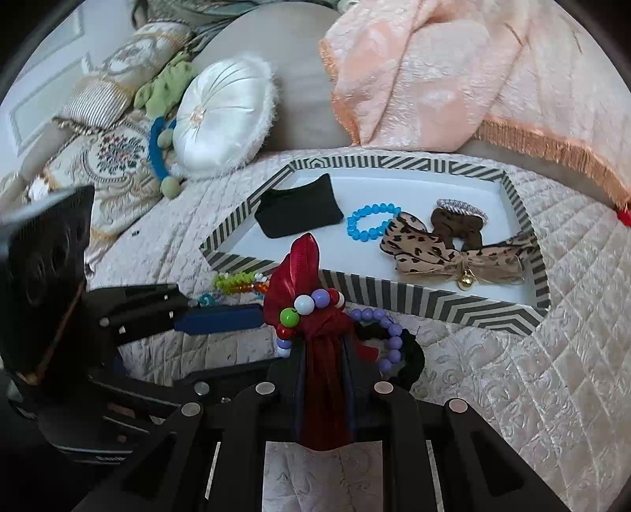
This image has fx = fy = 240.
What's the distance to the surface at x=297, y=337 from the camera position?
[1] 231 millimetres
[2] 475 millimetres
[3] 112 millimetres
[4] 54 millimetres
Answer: 3
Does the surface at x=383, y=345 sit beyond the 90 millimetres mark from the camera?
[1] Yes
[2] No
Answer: 1
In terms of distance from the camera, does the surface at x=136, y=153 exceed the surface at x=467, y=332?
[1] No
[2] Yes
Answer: 2
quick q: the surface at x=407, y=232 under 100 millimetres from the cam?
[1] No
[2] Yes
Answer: 1
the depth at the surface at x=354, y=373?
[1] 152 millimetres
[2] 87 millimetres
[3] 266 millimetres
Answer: 2
